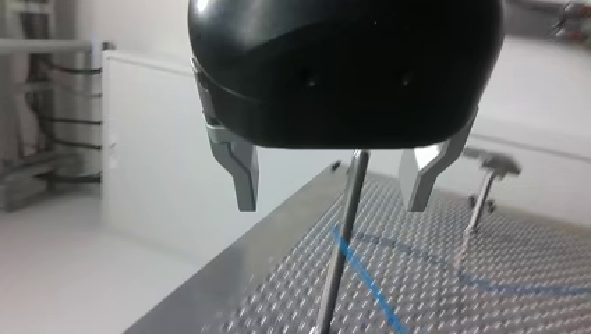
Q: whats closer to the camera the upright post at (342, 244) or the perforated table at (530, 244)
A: Going with the upright post.
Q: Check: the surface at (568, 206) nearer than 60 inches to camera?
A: yep
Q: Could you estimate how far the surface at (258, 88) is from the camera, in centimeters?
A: Close to 8.2 centimeters.
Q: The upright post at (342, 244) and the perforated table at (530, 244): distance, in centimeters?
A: Approximately 40.3 centimeters.
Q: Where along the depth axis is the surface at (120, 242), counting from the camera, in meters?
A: 1.656 meters or so.
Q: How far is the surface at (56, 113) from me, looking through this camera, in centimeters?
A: I'd say 185.7 centimeters.
